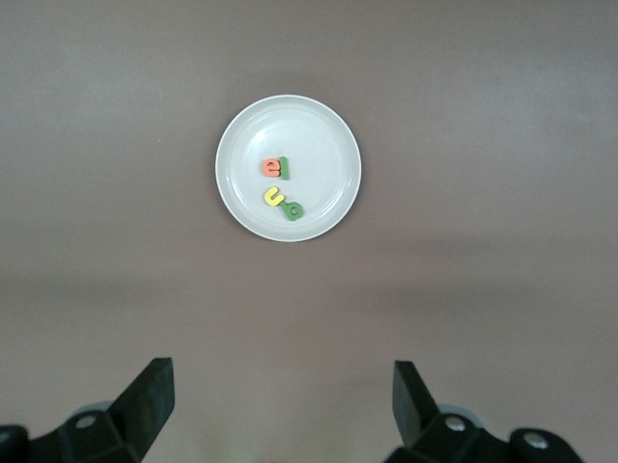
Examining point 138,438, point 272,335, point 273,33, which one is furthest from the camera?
point 272,335

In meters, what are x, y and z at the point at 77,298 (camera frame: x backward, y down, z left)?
(-0.561, 0.099, 0.354)

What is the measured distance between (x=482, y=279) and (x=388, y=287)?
0.483 feet

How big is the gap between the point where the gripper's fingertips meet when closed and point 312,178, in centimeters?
39.2

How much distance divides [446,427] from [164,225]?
511 mm

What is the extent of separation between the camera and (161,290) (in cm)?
56.3

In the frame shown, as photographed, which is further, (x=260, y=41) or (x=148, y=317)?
(x=148, y=317)

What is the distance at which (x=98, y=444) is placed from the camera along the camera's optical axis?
0.315 ft

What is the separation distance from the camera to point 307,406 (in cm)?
61.5

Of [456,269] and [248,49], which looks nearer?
[248,49]

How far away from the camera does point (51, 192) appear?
0.525 m

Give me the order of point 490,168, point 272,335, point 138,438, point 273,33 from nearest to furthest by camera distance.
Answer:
point 138,438 < point 273,33 < point 490,168 < point 272,335

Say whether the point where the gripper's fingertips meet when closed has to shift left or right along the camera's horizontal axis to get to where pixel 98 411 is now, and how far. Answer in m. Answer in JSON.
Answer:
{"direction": "left", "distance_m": 0.052}

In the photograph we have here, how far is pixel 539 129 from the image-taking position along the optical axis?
1.750 ft

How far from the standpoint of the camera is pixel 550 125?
1.748 ft

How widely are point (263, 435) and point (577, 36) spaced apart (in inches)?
30.18

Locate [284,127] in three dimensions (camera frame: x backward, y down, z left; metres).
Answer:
(-0.515, -0.145, 0.037)

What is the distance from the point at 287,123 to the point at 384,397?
1.517 feet

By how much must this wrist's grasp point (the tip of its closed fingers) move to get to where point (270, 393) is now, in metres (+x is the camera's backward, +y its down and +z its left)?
(-0.443, 0.202, 0.055)

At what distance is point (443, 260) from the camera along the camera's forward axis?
0.569 metres

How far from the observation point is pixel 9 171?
1.696 ft

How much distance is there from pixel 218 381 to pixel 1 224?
395 millimetres

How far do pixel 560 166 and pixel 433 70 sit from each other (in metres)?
0.238

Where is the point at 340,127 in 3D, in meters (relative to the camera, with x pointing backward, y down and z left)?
(-0.504, -0.142, -0.039)

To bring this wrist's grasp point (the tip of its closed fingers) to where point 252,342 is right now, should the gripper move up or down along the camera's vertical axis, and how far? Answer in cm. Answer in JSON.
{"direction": "down", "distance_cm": 11.3}

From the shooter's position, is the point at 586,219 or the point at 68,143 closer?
the point at 68,143

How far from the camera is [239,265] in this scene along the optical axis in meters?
0.559
